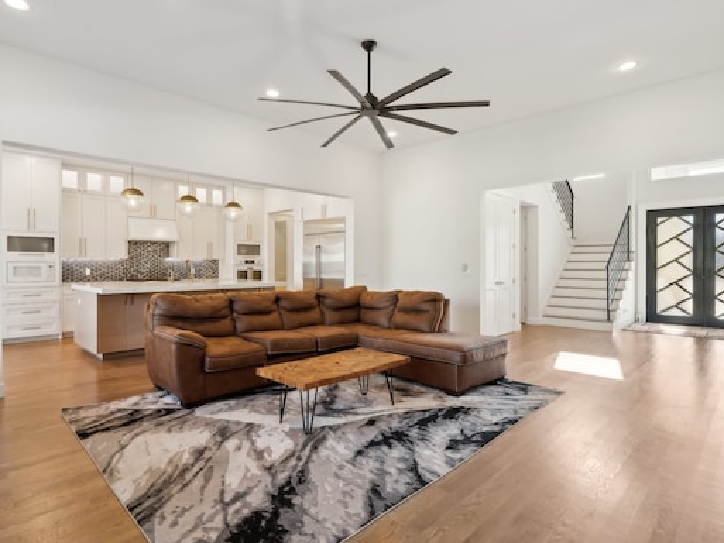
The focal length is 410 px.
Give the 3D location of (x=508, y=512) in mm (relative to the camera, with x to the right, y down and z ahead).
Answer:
(711, 1177, 2053)

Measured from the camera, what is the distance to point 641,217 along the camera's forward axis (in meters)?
8.96

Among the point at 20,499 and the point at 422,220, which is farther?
the point at 422,220

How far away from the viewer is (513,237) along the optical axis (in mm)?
7234

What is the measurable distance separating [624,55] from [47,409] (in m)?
6.06

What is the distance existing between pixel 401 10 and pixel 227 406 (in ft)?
11.5

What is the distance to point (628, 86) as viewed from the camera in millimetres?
4719

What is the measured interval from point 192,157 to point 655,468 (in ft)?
16.8

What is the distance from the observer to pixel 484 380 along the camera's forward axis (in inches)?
162

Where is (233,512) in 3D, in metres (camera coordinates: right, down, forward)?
(-0.63, 1.18, 1.99)

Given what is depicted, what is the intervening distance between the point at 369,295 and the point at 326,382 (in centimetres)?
258

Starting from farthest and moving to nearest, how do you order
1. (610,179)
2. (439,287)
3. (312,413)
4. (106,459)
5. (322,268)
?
(610,179) > (322,268) > (439,287) > (312,413) > (106,459)

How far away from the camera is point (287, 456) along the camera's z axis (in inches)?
102

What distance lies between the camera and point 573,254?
9.90 meters

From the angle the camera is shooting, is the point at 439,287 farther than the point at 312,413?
Yes

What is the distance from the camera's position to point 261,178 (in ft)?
18.3

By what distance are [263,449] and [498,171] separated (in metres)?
4.95

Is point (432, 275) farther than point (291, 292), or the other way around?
point (432, 275)

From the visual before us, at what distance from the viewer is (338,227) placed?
24.8 ft

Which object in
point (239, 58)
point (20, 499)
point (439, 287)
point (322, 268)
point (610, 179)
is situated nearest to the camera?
point (20, 499)

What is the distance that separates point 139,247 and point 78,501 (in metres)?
6.64

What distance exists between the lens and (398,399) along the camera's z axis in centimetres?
369

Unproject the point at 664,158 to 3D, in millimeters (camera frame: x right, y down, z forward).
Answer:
(3281, -1232, 4643)
